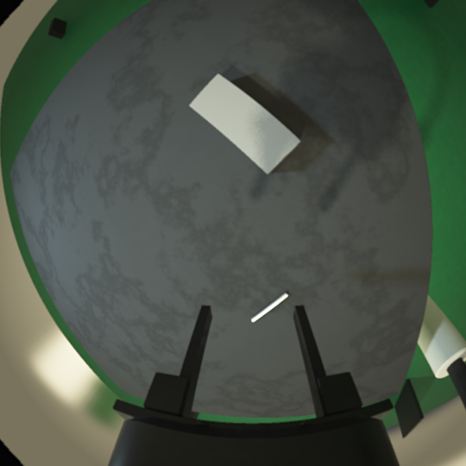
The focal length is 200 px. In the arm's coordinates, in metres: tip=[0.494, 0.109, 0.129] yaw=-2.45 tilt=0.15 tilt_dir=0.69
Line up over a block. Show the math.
Block: at (245, 123)
Spot straight below the gripper: (264, 263)
Gap right in the picture ≈ -0.015 m
Gap up in the picture ≈ 0.128 m
Picture right, in the arm's axes = (cos(yaw), sin(yaw)) = (cos(-2.45), sin(-2.45)) = (-0.770, -0.638)
Picture up, in the arm's axes = (-sin(yaw), cos(yaw)) = (0.638, -0.770)
Move = gap right × picture right + gap up × picture up = -0.015 × (-0.770, -0.638) + 0.128 × (0.638, -0.770) = (0.093, -0.089) m
New position = tip + move = (0.494, 0.109) + (0.093, -0.089) = (0.587, 0.020) m
Distance to move = √(0.093² + (-0.089)²) = 0.129 m
Already lined up (within 0.02 m)? 0.129 ≥ 0.02, so no
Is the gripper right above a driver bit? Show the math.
Driver bit: at (270, 306)
Spot straight below the gripper: (264, 263)
Gap right in the picture ≈ 0.009 m
Gap up in the picture ≈ -0.050 m
Picture right, in the arm's axes = (cos(yaw), sin(yaw)) = (cos(-2.45), sin(-2.45)) = (-0.770, -0.638)
Picture up, in the arm's axes = (-sin(yaw), cos(yaw)) = (0.638, -0.770)
Move = gap right × picture right + gap up × picture up = 0.009 × (-0.770, -0.638) + (-0.050) × (0.638, -0.770) = (-0.039, 0.033) m
New position = tip + move = (0.494, 0.109) + (-0.039, 0.033) = (0.455, 0.142) m
Distance to move = √((-0.039)² + 0.033²) = 0.051 m
Lined up (within 0.02 m)? 0.051 ≥ 0.02, so no
